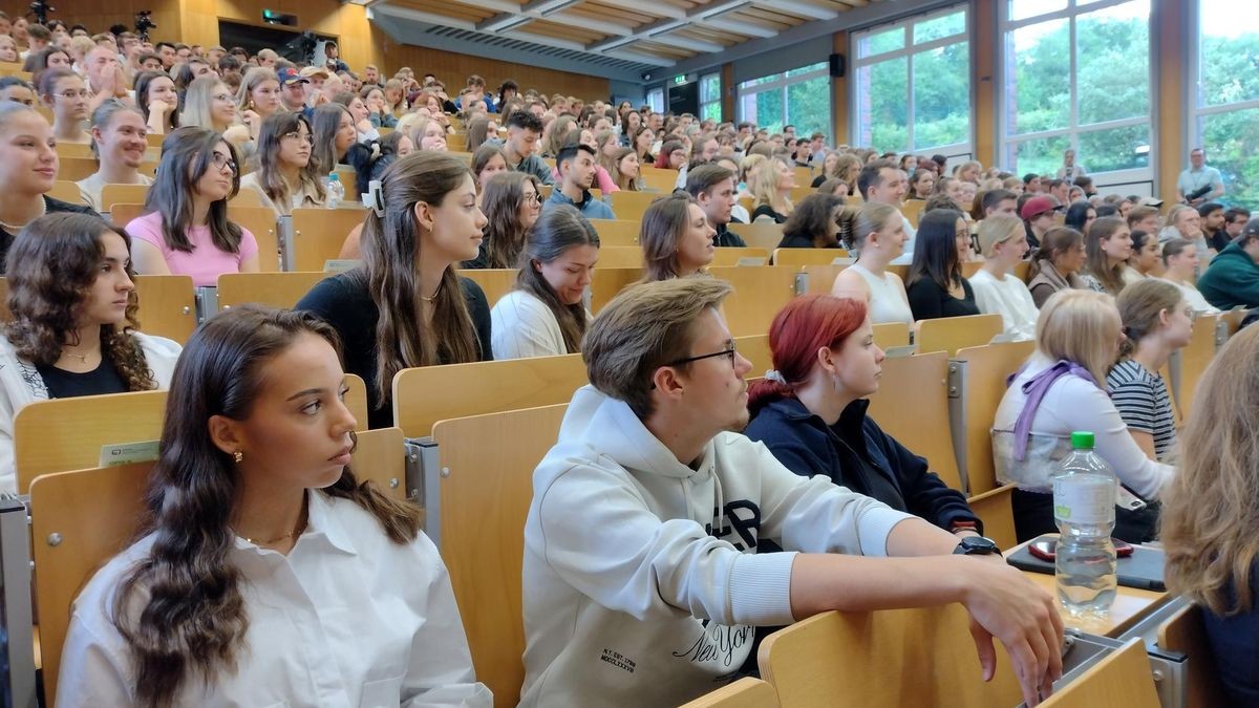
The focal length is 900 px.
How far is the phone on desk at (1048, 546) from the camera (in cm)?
156.6
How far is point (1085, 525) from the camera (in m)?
1.480
